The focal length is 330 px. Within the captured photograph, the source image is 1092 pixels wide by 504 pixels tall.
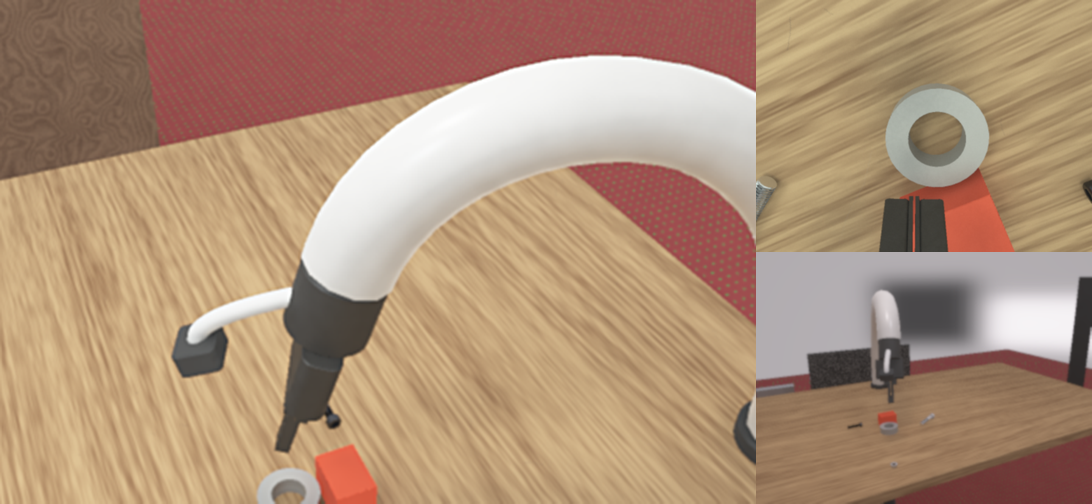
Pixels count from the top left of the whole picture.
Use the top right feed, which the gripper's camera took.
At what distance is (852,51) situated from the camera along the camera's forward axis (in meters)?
0.185

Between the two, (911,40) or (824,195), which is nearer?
(911,40)

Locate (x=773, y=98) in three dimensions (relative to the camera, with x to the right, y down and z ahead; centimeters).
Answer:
(-9.0, -1.6, 19.3)

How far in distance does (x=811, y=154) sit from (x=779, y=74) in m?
0.052

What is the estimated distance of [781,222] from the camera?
0.706 feet

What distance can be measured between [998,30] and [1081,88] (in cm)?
5.9

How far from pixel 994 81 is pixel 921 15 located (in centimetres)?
5.6

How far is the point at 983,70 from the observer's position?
0.189 meters

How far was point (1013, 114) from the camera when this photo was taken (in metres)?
0.196

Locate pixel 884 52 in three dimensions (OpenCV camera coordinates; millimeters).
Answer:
(-23, -42, 186)

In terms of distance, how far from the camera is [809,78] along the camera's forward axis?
18.9cm

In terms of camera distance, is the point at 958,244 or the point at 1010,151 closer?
the point at 958,244

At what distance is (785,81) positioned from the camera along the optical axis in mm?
190

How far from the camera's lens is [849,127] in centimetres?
19.8

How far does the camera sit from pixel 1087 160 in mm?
204

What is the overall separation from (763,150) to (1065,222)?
0.199 m
